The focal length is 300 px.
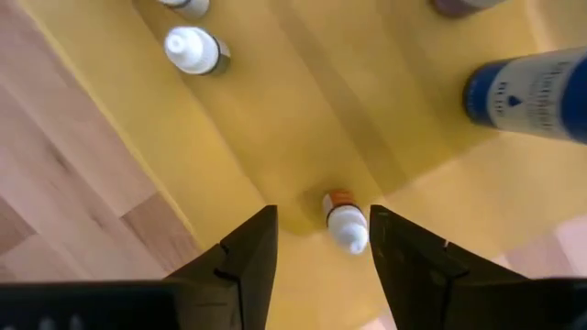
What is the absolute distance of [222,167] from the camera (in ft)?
0.55

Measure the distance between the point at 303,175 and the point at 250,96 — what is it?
0.05 meters

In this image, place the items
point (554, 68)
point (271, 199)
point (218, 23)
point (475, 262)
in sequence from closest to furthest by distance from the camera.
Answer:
1. point (475, 262)
2. point (554, 68)
3. point (218, 23)
4. point (271, 199)

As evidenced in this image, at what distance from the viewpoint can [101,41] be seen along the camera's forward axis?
6.12 inches

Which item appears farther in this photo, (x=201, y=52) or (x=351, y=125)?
(x=351, y=125)

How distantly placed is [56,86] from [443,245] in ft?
0.65

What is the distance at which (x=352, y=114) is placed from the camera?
160mm

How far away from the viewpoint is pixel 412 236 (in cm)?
7.7

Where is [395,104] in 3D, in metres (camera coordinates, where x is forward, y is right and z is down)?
(0.159, 0.054, -0.033)

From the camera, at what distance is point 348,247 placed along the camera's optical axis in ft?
0.44

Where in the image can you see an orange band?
(342,198)

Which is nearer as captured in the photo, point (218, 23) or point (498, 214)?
point (218, 23)

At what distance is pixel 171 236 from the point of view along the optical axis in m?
0.18

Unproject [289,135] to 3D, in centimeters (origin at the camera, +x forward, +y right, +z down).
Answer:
(16.2, -0.4, -1.7)

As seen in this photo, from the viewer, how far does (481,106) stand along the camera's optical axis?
5.60 inches

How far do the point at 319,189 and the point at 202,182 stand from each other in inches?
2.64

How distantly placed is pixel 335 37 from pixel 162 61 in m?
0.09

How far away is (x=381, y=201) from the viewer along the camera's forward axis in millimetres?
173
